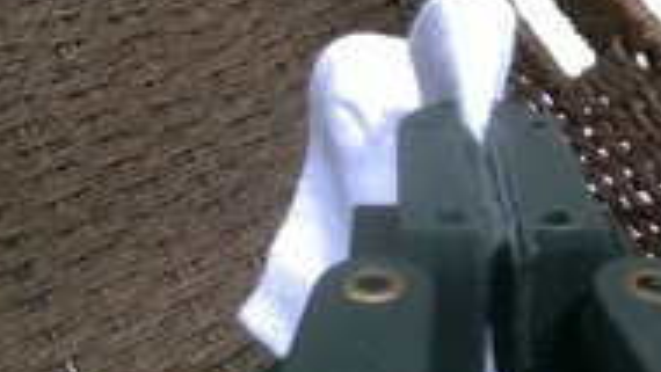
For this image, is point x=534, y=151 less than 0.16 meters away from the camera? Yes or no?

yes

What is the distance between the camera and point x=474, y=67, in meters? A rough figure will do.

0.12 meters

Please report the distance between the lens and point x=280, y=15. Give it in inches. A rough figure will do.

13 inches

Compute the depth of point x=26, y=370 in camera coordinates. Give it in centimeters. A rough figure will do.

26 centimeters

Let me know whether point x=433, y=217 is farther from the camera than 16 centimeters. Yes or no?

no

